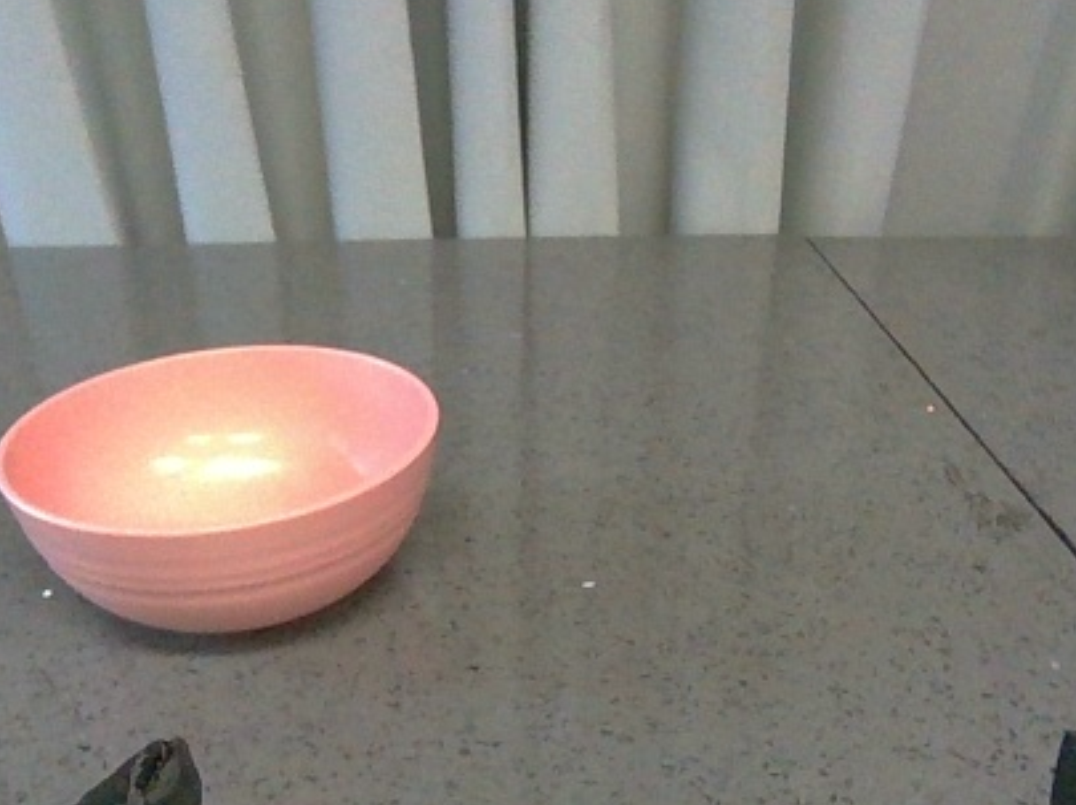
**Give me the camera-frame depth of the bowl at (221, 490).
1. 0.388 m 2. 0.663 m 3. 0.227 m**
1.

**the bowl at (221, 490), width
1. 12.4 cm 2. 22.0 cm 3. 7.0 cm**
1.

